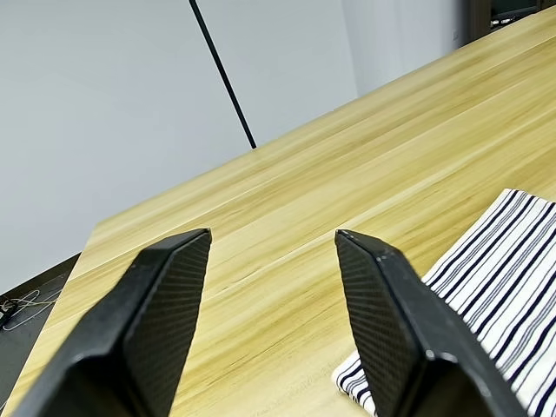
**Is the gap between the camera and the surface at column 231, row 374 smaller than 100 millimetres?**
No.

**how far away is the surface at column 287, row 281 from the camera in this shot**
Around 340 millimetres.

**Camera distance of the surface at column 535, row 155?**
Around 365 millimetres.

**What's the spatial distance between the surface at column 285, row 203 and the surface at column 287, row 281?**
Around 189 millimetres.

